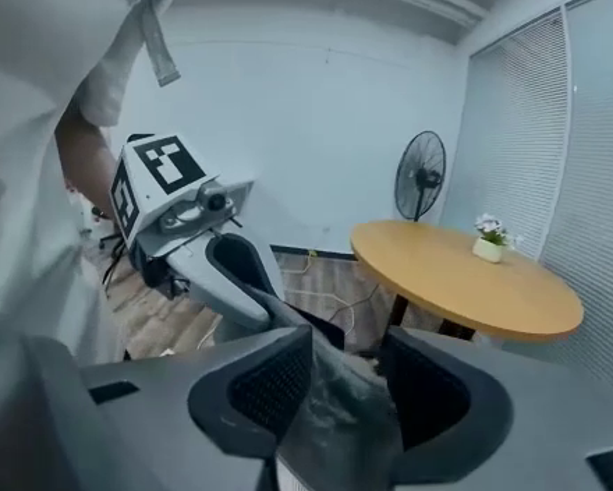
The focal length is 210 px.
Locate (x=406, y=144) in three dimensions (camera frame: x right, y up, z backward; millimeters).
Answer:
(947, 988, -1739)

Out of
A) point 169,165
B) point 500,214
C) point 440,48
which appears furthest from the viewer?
point 440,48

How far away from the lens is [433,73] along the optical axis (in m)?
1.425

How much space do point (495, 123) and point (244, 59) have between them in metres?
2.352

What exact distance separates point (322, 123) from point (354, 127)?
312 mm

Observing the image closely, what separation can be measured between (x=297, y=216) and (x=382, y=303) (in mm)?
1183

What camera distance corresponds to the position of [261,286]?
0.211 metres

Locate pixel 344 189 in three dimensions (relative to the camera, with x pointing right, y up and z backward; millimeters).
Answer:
(372, 561, -2006)

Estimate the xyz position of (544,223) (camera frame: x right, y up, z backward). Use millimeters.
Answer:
(1257, 85, -683)

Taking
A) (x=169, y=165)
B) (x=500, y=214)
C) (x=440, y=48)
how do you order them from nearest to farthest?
(x=169, y=165)
(x=500, y=214)
(x=440, y=48)

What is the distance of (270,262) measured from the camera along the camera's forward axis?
0.219 metres

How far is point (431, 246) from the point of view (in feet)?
2.528

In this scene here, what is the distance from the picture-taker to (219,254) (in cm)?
20.7

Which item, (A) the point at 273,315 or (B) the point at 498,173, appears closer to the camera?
(A) the point at 273,315

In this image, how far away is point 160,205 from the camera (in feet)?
0.503

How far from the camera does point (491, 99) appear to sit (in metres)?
1.006

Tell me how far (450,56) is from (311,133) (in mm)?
1718

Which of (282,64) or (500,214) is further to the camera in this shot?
(282,64)

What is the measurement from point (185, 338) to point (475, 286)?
1450mm

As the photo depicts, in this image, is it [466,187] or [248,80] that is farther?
[248,80]

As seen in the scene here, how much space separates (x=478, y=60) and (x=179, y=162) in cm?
241.2

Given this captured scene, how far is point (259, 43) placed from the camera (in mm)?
1569

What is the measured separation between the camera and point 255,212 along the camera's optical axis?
7.171ft
